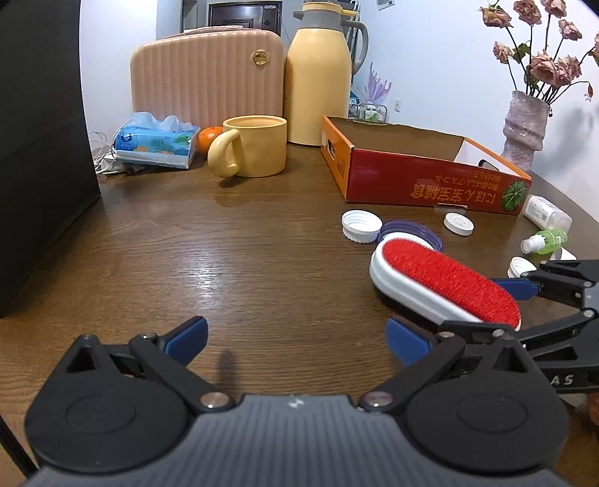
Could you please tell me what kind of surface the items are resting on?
They are resting on a brown table with a wood-grain look.
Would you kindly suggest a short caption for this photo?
Robot grippers at a cluttered table
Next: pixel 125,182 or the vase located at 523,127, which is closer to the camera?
Weighing pixel 125,182 against the vase located at 523,127 for camera distance, the nearer is pixel 125,182.
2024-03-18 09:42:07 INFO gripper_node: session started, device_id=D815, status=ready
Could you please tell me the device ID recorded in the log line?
D815
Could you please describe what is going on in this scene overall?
A black gripper with blue pads reaches over a brown table, while a second, similar gripper on the right is by a white-edged object with a fuzzy red face. Several bottle caps, small bottles and an open red and orange box lie nearby. Further back are a yellow mug, a tissue pack, an orange fruit, a yellow jug, a ribbed pink case and a vase of dusty pink flowers.
